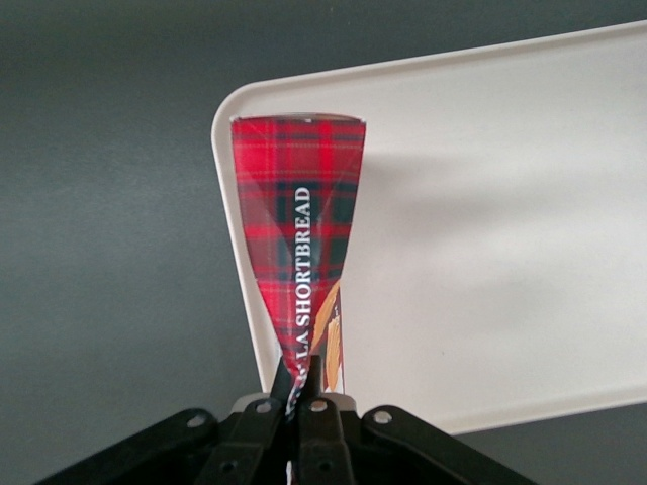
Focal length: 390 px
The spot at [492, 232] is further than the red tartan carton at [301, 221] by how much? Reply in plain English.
About 16.2 centimeters further away.
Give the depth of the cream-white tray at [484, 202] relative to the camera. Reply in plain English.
The camera is 27.3 centimeters from the cream-white tray at [484, 202].
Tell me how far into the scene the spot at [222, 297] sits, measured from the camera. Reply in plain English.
The depth is 28.0 centimeters.
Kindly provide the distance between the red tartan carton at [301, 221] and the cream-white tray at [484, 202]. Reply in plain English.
19.8 centimeters or so.
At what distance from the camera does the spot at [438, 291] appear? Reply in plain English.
The camera is 28.1 centimeters from the spot at [438, 291].
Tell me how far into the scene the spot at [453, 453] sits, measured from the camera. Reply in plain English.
Roughly 9.4 centimeters.
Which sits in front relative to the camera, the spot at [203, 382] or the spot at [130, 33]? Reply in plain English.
The spot at [130, 33] is the nearer one.
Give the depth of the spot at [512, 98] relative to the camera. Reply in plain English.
The depth is 26.2 centimeters.
